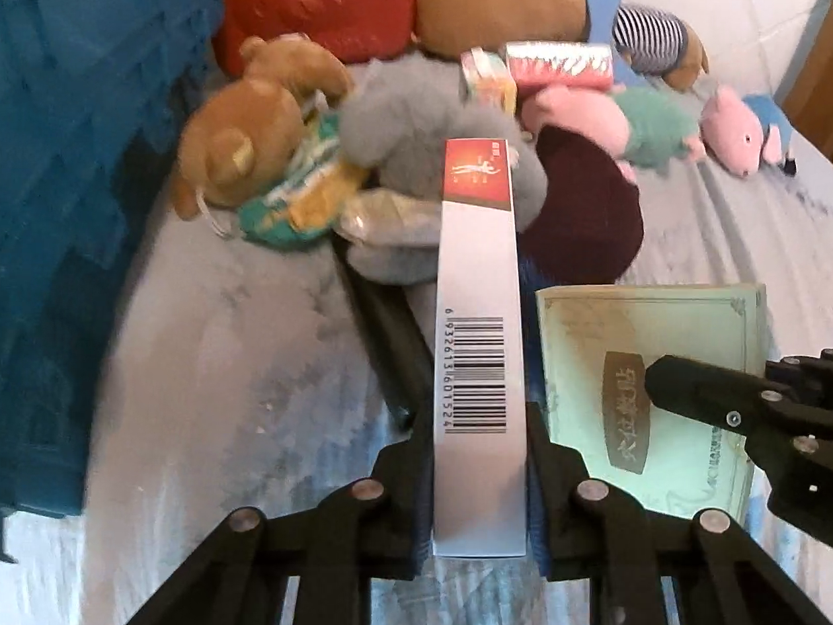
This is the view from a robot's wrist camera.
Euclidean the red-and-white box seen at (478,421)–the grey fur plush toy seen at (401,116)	19.2 centimetres
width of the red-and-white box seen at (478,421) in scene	2.3 centimetres
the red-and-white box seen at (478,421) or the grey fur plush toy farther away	the grey fur plush toy
